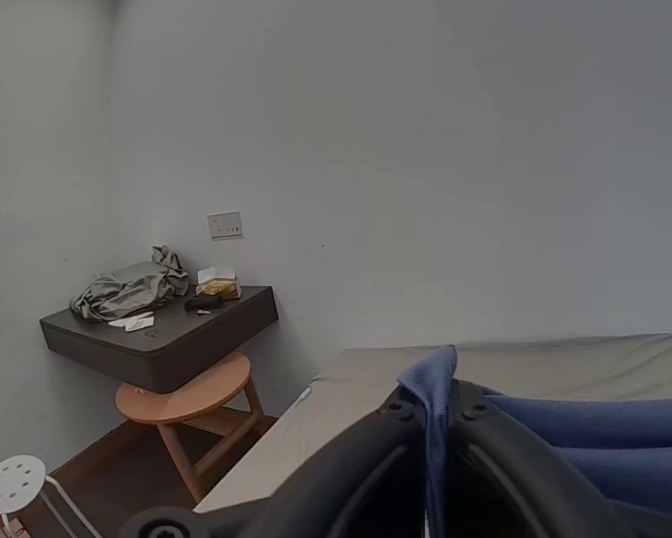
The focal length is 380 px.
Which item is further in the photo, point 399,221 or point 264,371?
point 264,371

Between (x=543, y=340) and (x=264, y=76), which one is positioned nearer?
(x=543, y=340)

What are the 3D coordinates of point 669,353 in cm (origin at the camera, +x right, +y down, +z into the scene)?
(93.2, 28.7, 79.3)

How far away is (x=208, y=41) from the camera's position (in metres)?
1.359

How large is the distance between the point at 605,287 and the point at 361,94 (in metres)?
0.994

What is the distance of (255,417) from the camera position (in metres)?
1.247

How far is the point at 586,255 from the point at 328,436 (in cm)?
89.5

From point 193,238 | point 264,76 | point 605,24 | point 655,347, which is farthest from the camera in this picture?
point 193,238

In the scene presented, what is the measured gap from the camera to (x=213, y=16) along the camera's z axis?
1.323 metres

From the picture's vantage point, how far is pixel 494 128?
99.0 cm

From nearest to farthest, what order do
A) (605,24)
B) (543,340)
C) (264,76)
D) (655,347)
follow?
(605,24) < (655,347) < (543,340) < (264,76)

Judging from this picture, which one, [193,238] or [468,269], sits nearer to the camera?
[468,269]

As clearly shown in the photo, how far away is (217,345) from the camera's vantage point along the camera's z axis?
1.219 m

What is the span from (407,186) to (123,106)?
59.92 inches

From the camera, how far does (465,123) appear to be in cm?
102.4

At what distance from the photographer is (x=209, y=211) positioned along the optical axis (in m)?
1.546

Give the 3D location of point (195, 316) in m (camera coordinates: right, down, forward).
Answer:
(-0.479, 0.165, 1.252)

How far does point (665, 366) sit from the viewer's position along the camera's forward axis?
75.4 centimetres

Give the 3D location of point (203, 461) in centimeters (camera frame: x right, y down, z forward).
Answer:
(-41.9, 56.9, 103.4)

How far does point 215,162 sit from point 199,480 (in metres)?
1.126

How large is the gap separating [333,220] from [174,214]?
81.2 cm

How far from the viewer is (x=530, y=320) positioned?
1.096 m

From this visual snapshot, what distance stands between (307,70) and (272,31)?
232mm
